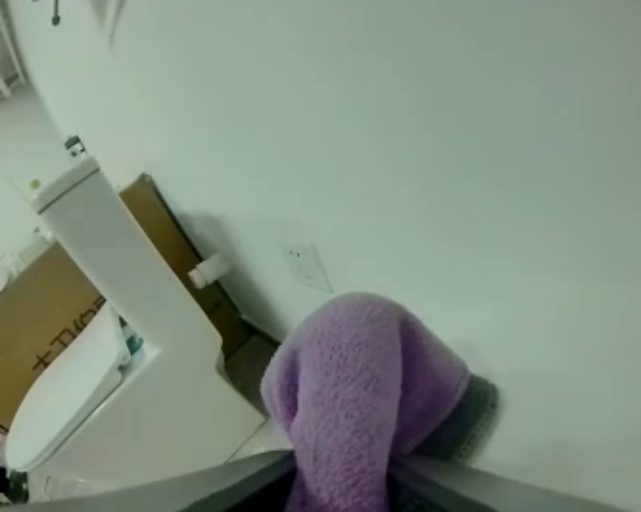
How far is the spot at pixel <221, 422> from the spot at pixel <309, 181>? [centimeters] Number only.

57.3

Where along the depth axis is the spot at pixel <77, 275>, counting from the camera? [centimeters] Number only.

62.4

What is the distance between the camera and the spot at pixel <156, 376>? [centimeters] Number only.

46.2

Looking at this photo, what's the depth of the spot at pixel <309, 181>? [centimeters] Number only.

30.6

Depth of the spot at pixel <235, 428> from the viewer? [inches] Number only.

24.1

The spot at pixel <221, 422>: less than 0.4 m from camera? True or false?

false

